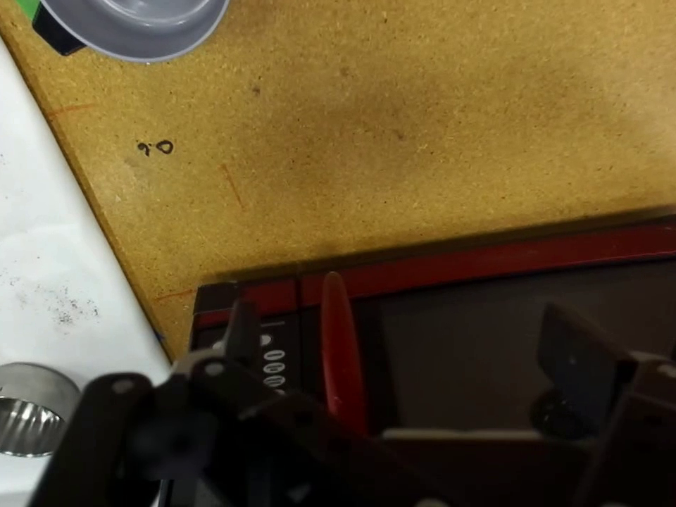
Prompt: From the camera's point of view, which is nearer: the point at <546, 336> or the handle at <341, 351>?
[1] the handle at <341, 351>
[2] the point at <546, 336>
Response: [2] the point at <546, 336>

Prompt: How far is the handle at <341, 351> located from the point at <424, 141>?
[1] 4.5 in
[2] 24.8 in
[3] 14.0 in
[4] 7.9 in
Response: [4] 7.9 in

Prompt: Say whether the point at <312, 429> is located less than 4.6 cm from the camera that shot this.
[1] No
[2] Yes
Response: [1] No

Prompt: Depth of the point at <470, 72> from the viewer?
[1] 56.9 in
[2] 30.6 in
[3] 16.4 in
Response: [3] 16.4 in

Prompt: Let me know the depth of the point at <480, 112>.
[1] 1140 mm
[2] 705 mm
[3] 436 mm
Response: [3] 436 mm

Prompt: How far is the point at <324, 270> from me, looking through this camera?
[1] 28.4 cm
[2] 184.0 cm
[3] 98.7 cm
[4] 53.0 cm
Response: [4] 53.0 cm

